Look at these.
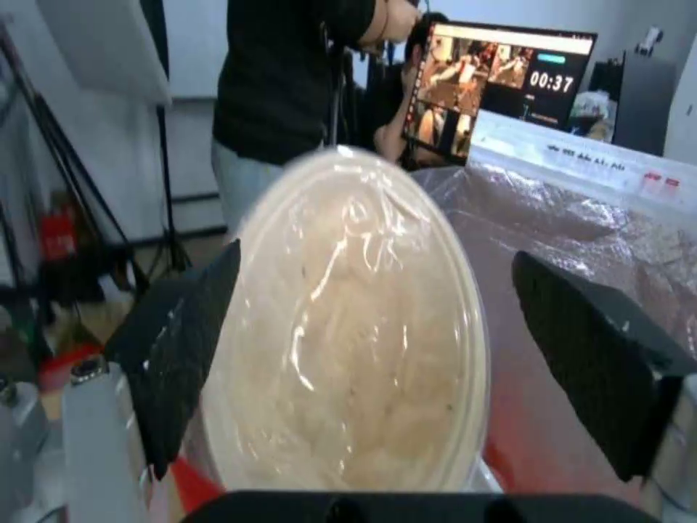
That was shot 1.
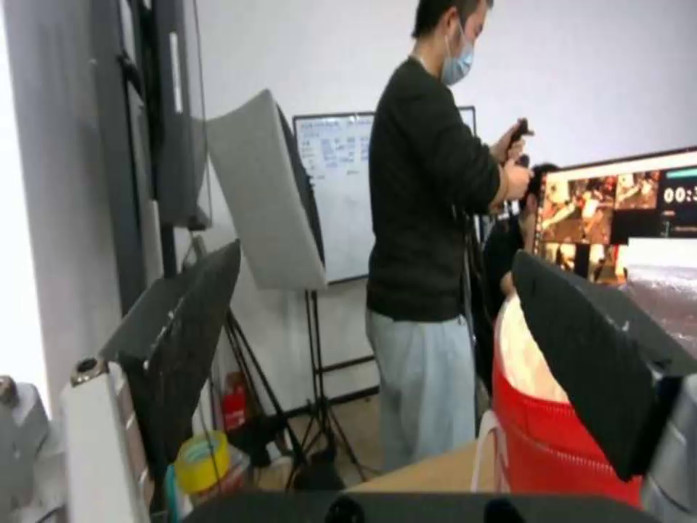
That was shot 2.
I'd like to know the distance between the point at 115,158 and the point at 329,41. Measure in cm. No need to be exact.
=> 245cm
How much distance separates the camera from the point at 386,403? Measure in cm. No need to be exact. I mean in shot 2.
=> 130cm
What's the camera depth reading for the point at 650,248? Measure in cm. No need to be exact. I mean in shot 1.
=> 26cm
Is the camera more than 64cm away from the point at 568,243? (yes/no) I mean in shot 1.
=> No
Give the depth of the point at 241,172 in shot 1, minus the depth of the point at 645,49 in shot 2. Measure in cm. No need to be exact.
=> -236cm
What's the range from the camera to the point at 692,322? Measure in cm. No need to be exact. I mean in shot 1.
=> 23cm
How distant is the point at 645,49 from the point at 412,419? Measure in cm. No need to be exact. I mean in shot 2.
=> 392cm
